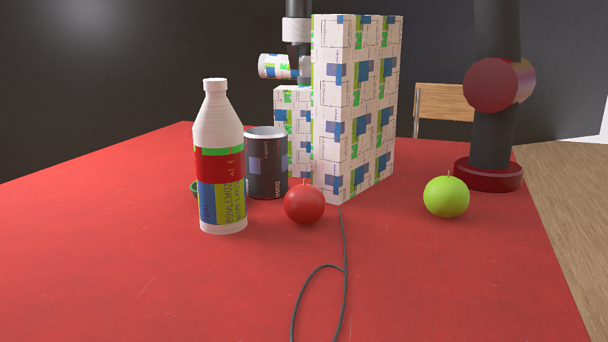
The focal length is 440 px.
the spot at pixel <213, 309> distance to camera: 45 cm.
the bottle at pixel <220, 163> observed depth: 58 cm.
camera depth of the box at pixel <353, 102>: 69 cm.
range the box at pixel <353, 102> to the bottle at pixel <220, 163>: 23 cm.
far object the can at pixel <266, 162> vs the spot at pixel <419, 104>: The spot at pixel <419, 104>.
